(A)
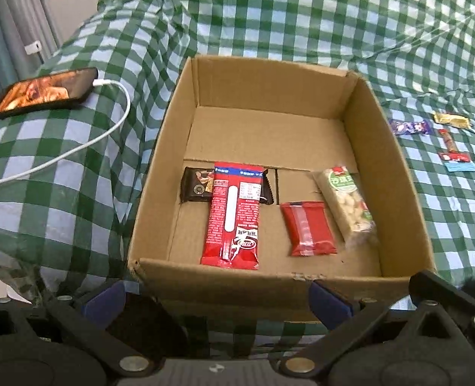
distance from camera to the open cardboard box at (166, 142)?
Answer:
31.1 cm.
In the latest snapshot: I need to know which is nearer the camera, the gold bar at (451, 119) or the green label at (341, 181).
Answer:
The green label.
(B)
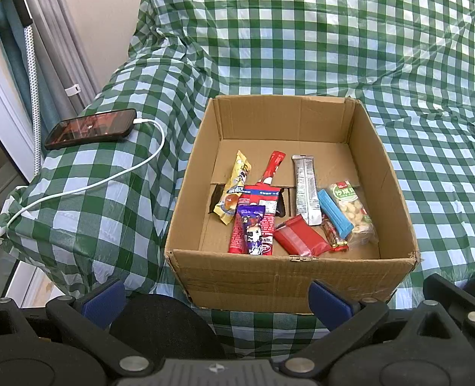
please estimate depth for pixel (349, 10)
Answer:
60.7 cm.
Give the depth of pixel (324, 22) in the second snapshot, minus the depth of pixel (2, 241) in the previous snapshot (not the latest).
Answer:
45.2 cm.
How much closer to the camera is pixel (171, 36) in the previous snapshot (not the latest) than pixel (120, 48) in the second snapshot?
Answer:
35.3 cm.
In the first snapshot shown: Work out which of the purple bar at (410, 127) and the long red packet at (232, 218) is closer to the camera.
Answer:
The long red packet.
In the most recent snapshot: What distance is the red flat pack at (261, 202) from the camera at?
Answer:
42.1 cm.
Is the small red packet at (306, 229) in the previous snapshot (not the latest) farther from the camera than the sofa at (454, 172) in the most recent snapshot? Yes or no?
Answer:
No.
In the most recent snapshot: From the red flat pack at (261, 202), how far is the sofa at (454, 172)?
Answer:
46.5 cm.
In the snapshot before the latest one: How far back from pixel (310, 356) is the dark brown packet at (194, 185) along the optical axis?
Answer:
29.8 cm.
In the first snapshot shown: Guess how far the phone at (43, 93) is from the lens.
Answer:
28.3 cm.
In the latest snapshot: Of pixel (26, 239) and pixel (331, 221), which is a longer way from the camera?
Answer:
Pixel (331, 221).
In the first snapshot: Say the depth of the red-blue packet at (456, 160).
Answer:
47.9 cm.
